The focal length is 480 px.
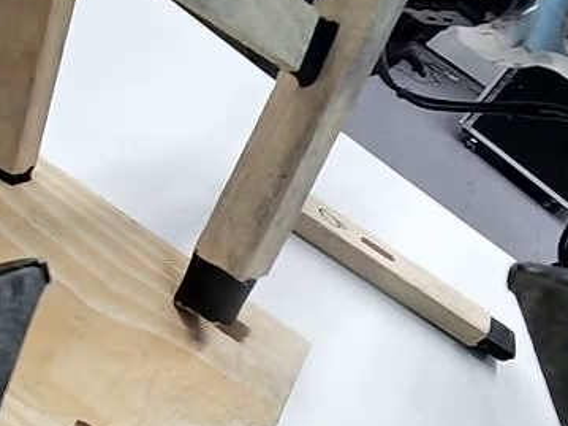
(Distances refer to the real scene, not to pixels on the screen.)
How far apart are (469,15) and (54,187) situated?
23.0 cm

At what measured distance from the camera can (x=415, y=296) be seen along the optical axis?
372 millimetres

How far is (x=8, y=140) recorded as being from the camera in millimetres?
226

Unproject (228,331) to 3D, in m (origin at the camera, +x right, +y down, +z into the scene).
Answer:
(-0.028, 0.061, 0.240)

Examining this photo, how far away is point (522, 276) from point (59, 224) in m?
0.21

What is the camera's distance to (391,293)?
1.238 feet

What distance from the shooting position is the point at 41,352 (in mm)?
182

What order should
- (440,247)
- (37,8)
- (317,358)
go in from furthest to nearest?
1. (440,247)
2. (317,358)
3. (37,8)

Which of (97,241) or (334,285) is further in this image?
(334,285)

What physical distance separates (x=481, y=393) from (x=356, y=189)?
0.741 ft

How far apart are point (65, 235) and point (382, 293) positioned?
24.5cm

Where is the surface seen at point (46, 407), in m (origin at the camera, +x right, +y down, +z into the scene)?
(-0.086, 0.071, 0.169)

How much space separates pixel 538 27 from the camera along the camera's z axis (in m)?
0.31

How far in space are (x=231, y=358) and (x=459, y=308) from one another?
21.7cm

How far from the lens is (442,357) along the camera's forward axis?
1.187 ft

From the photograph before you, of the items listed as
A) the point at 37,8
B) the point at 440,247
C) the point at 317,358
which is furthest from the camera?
the point at 440,247

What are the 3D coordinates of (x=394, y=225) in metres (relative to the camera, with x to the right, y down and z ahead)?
(0.110, 0.013, 0.482)

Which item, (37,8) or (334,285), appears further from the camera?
(334,285)

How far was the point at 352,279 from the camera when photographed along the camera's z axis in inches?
14.80

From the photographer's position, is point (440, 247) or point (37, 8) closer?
point (37, 8)

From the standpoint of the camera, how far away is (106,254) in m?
0.23

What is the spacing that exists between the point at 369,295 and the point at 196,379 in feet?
0.64

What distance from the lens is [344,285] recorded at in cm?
36.5
